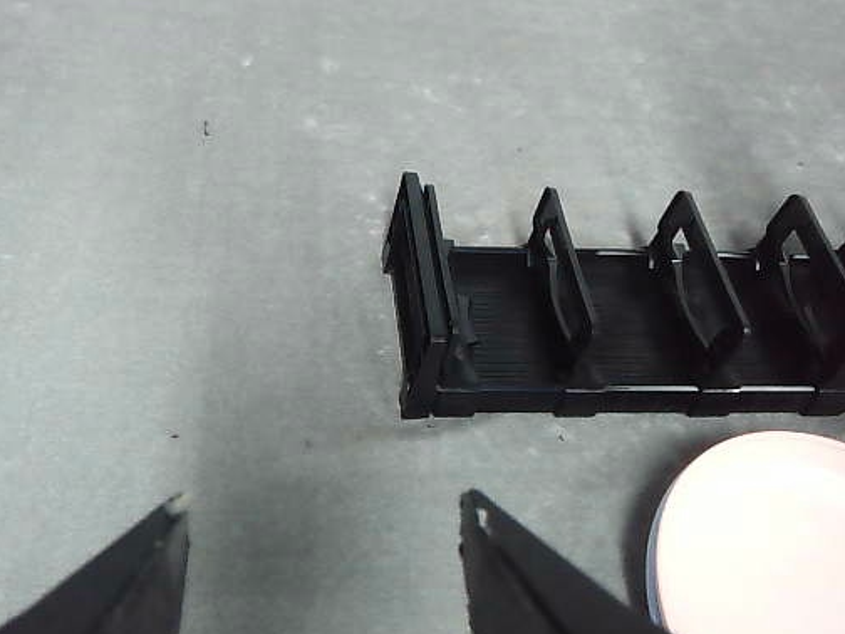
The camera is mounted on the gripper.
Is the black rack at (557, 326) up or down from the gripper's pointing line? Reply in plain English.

The gripper should go down.

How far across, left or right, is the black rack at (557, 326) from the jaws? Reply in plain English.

132 mm to the right, roughly.

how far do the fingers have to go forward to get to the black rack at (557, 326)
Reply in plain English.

About 308 mm, forward only.

